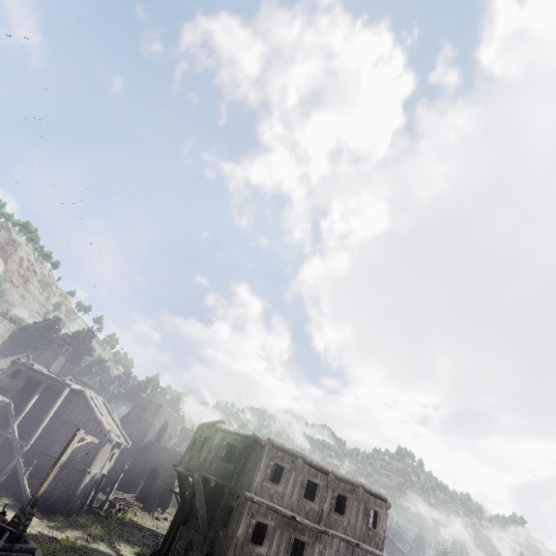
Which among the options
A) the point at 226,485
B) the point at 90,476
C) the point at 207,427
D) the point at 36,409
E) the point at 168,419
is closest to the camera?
the point at 226,485

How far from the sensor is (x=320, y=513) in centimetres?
1826

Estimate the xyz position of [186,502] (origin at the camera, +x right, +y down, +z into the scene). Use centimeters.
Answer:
(-592, 1466, 2128)

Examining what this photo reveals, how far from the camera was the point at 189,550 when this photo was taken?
1831cm

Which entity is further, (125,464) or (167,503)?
(167,503)

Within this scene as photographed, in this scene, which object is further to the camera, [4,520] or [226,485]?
[226,485]

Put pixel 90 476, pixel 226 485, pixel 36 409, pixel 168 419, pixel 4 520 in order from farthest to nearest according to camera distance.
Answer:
pixel 168 419
pixel 36 409
pixel 90 476
pixel 226 485
pixel 4 520

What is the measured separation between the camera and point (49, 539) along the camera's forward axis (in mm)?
21790

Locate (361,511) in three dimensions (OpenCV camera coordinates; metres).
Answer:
(4.92, 13.84, 19.35)

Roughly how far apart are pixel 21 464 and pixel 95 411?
256 inches

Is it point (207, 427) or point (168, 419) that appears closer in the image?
point (207, 427)

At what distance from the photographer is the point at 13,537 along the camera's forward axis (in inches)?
563

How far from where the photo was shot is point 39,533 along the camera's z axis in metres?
21.3

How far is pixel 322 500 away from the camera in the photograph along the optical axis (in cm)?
1860

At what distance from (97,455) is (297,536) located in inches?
861

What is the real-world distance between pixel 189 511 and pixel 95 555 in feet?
28.9

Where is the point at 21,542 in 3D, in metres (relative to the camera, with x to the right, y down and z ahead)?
(-11.39, 11.76, 14.49)

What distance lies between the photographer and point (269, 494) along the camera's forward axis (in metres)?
17.4

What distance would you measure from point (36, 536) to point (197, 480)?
12.8 meters

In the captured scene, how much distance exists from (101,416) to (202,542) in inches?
822

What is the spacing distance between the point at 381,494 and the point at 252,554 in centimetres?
887

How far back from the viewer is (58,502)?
27.8 metres

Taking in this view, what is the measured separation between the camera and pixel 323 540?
58.0 ft
